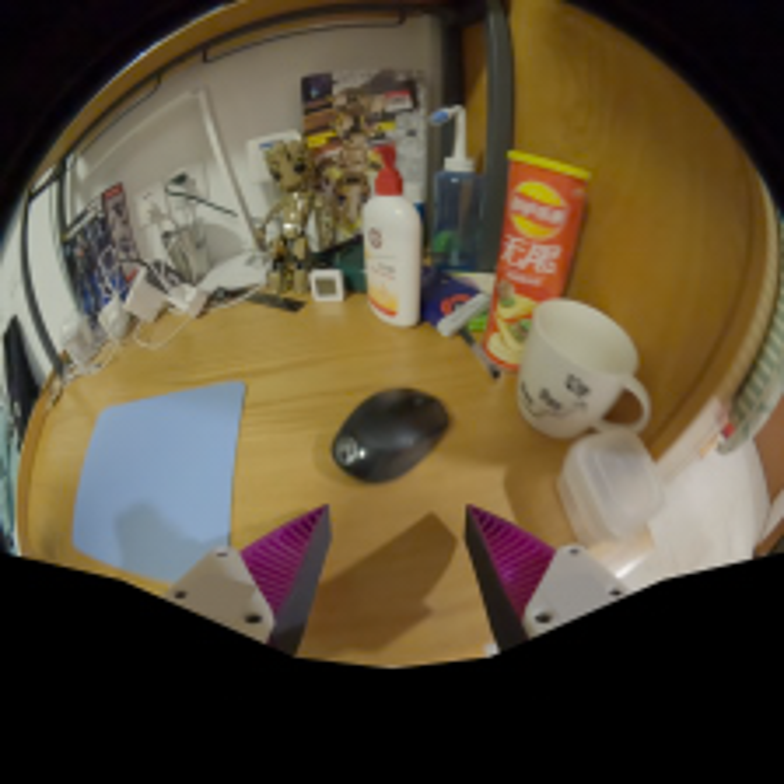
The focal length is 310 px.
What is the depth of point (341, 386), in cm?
29.3
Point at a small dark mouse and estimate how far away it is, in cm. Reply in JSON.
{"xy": [386, 435], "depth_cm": 21.6}
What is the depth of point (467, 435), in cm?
25.1
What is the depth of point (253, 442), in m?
0.25
